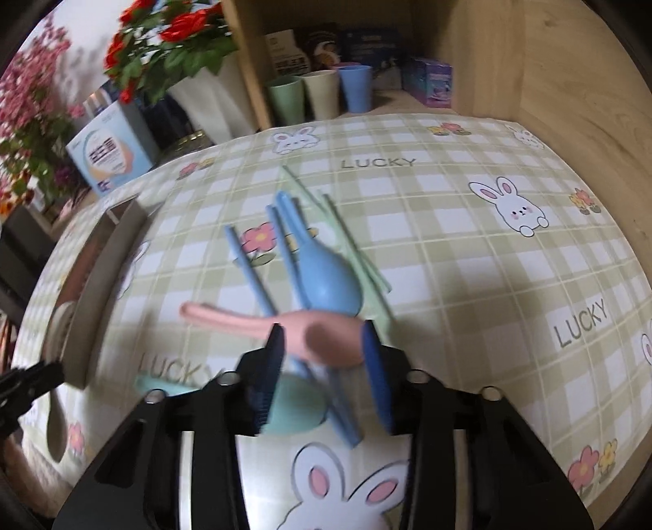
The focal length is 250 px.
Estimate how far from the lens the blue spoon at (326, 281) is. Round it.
17 cm
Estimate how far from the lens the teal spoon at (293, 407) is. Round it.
13 cm
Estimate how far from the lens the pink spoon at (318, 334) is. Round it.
15 cm
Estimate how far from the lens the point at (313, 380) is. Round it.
15 cm
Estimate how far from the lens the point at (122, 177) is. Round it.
52 cm
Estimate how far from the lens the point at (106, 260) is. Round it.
23 cm
